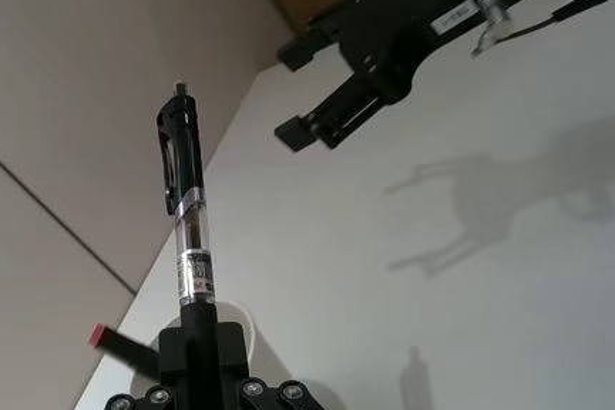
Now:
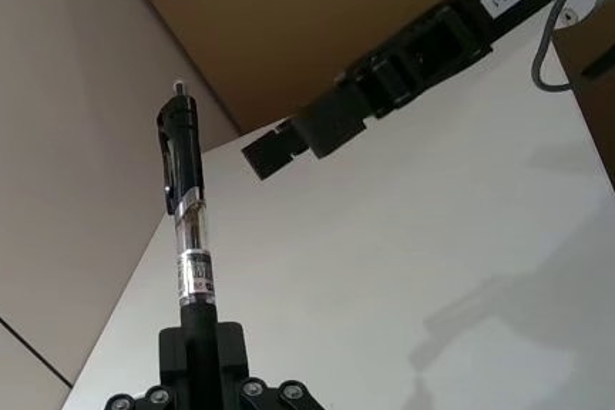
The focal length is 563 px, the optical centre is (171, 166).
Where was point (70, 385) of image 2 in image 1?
[134, 292]
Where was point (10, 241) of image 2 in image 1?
[79, 153]
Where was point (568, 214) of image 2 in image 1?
out of view
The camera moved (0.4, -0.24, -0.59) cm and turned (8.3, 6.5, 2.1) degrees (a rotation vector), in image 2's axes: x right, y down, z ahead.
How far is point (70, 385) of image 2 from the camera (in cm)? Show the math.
Match in image 1: (134, 292)
Lens distortion: small
With the camera's turn undone = (134, 292) rotated by (-8.3, -6.5, -2.1) degrees = (72, 386)
Shift in x = 72 - 70 = 2 px, too small to triangulate
Depth by eye ≈ 63.6 cm
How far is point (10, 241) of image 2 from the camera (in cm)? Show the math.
Match in image 1: (79, 153)
Lens distortion: small
With the camera's turn undone = (79, 153) rotated by (-8.3, -6.5, -2.1) degrees = (12, 240)
Shift in x = 12 - 10 = 2 px, too small to triangulate
Depth by eye ≈ 62.5 cm
